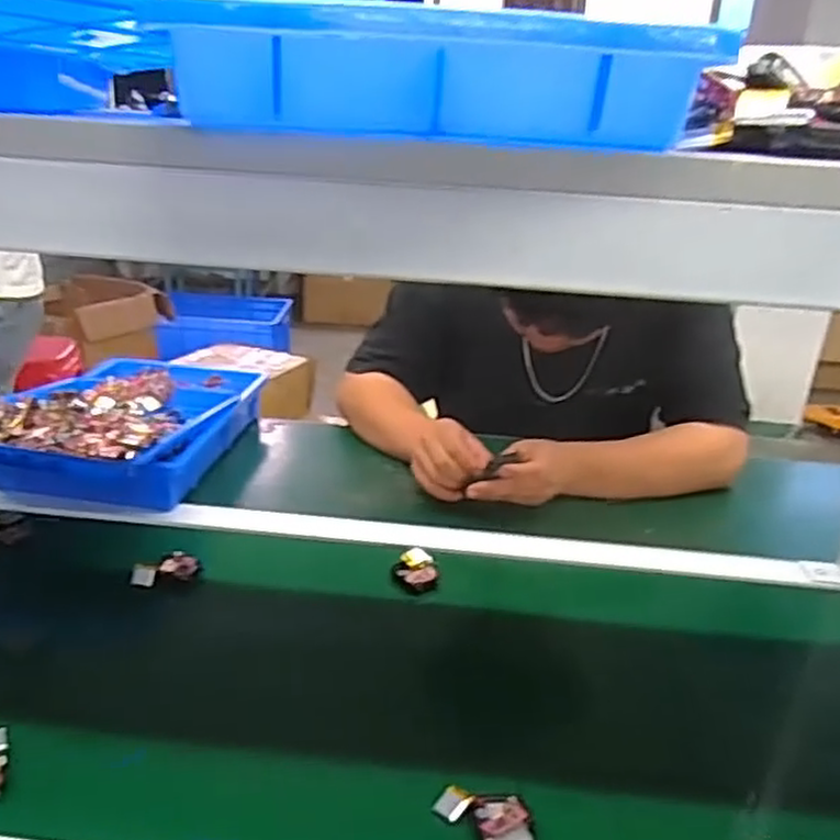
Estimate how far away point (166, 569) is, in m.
0.760
